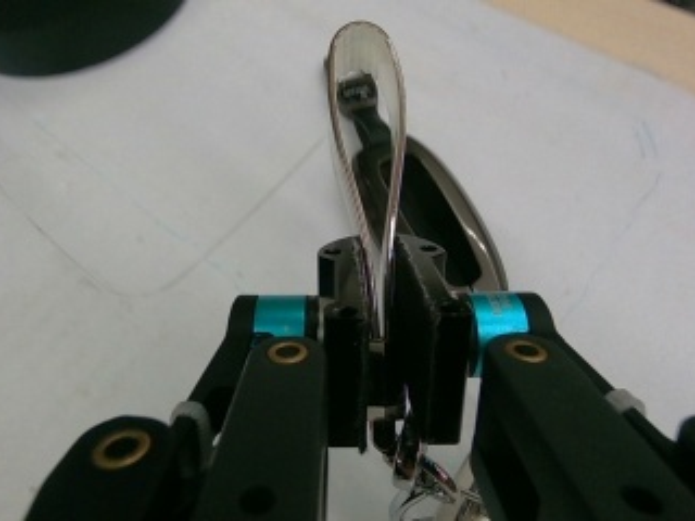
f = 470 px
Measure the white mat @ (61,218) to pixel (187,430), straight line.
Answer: 18.8 cm.
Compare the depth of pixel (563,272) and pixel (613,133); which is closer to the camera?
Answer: Pixel (563,272).
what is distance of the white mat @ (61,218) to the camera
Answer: 20.8 cm.
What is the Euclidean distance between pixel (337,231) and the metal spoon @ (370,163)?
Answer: 3.1 cm.
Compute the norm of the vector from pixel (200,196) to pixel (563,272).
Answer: 15.7 cm.
